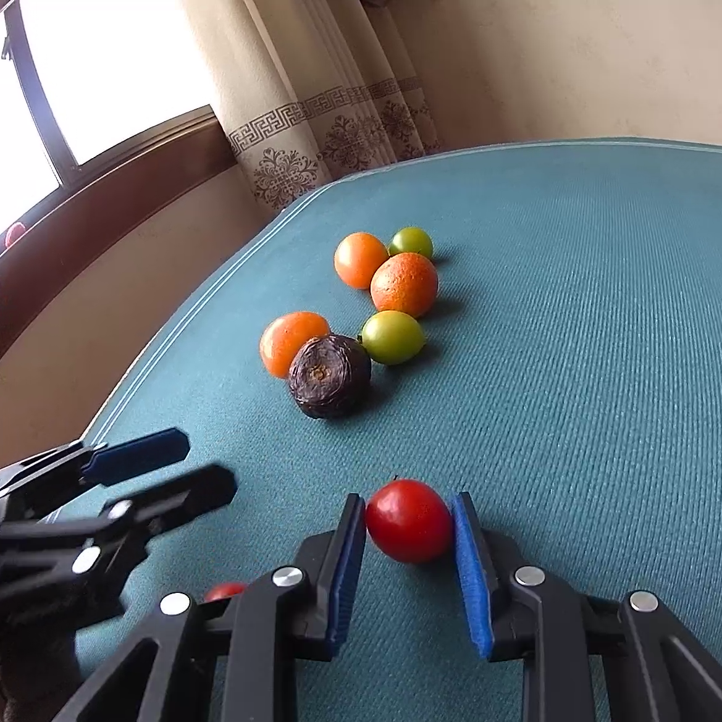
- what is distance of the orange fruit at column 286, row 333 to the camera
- 195 millimetres.
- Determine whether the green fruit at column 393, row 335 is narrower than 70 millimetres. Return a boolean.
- true
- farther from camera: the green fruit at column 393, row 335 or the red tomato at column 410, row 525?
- That's the green fruit.
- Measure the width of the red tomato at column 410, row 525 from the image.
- roughly 26 millimetres
